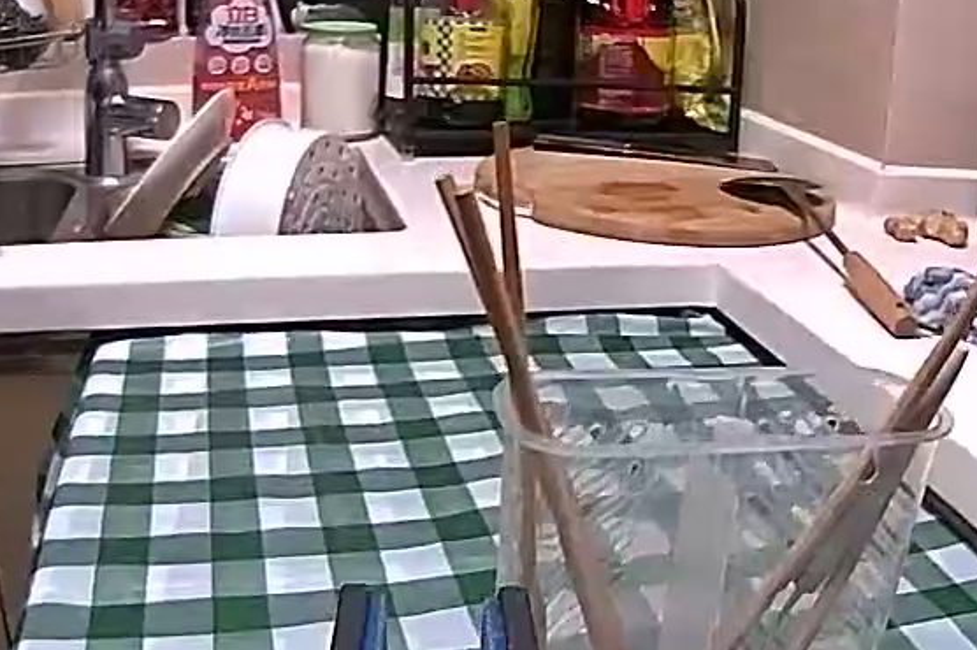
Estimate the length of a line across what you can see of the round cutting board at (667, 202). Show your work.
Physical size ≈ 25.4 cm
Endpoints: (517, 187), (795, 215)
Size in pixels = sqrt((795 - 517)^2 + (215 - 187)^2) = 279 px
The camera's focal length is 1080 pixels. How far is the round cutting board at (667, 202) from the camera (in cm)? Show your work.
Distance = focal length * physical size / size in pixels = 1080 * 25.4 / 279 = 98.3 cm
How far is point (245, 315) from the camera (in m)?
0.798
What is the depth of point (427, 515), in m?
0.571
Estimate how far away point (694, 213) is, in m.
0.925
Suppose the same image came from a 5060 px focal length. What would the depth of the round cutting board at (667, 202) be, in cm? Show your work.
Distance = focal length * physical size / size in pixels = 5060 * 25.4 / 279 = 460.7 cm
